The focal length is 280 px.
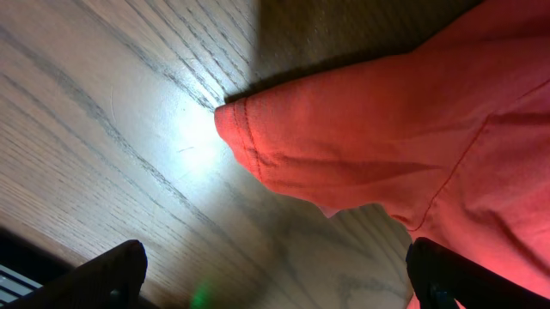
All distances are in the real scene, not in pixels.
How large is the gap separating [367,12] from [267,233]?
0.518 ft

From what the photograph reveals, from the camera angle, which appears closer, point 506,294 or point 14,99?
point 506,294

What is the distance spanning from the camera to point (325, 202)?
18.9cm

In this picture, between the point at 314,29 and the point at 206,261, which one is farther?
the point at 206,261

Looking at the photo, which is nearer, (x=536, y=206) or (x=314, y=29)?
(x=314, y=29)

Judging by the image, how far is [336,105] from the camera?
0.508 feet

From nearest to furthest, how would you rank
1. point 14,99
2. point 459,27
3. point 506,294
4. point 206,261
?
point 506,294, point 459,27, point 14,99, point 206,261

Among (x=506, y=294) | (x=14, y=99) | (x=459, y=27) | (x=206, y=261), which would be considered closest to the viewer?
(x=506, y=294)

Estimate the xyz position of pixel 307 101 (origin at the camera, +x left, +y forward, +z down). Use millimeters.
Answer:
(-17, 154, -29)

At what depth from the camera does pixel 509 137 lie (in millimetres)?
159

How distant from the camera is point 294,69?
14.9cm

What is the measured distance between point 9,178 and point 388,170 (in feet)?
0.848

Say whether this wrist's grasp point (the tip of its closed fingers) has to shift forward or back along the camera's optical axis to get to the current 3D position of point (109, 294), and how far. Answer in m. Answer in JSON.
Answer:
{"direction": "back", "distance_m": 0.017}

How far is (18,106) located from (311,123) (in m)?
0.175

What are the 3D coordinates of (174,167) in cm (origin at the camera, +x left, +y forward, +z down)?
(6.8, 18.3, 0.8)

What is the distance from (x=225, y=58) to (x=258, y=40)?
2.0 cm

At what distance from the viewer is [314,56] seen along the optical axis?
14.5 cm

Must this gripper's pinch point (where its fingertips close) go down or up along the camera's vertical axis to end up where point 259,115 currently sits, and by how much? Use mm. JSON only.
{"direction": "up", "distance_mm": 56}

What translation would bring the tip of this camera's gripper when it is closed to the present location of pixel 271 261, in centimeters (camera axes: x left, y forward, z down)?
(0.3, 13.1, 5.3)

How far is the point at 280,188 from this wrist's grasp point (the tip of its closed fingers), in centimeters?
9.1

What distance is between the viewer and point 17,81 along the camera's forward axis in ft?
0.517

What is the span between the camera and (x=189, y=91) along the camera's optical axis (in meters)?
0.157

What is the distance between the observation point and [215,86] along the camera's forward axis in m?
0.155

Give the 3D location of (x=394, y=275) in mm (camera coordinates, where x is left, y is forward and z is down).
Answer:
(-98, 229, 99)

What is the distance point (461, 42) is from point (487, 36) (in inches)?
0.47

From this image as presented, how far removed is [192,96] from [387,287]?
8.66 inches

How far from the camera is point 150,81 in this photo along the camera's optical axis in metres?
0.155
